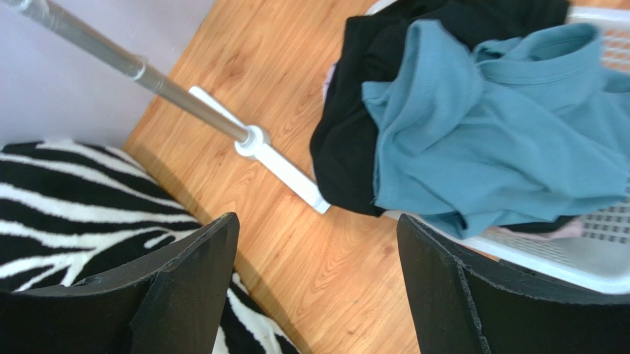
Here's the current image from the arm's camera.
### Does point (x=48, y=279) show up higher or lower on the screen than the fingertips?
Lower

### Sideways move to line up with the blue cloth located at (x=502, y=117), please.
0.161 m right

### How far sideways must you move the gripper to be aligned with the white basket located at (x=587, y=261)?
0.272 m right

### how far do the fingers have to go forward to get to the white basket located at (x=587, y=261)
Approximately 0.064 m

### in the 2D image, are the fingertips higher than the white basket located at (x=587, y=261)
Yes

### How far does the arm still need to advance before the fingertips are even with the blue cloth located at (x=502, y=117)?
Approximately 0.143 m

